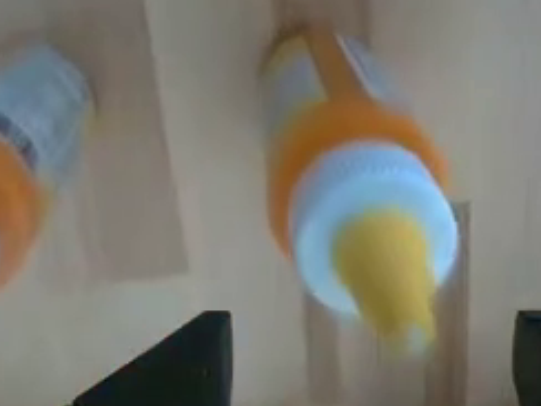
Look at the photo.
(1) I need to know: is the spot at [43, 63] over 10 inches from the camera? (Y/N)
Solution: N.
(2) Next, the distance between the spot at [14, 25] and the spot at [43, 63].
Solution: About 0.7 inches.
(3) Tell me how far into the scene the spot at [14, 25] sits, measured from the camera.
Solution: About 7.5 inches.
